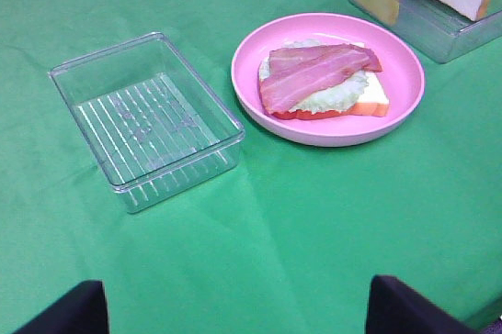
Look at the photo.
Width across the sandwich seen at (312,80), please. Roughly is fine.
Roughly 131 mm.
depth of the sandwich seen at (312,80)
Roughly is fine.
Roughly 491 mm.
